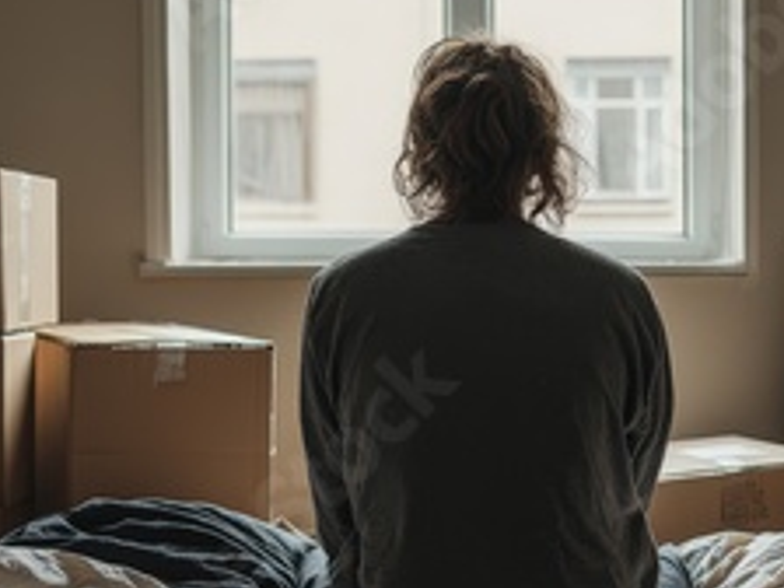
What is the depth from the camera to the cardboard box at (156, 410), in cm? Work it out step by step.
Edges: (34, 420), (274, 420)
Physical size across the view ≈ 35.2 cm
Apparent size = 274 - 34 = 240 px
Focal length ≈ 1600 px
Depth = focal length * physical size / apparent size = 1600 * 35.2 / 240 = 234.7 cm
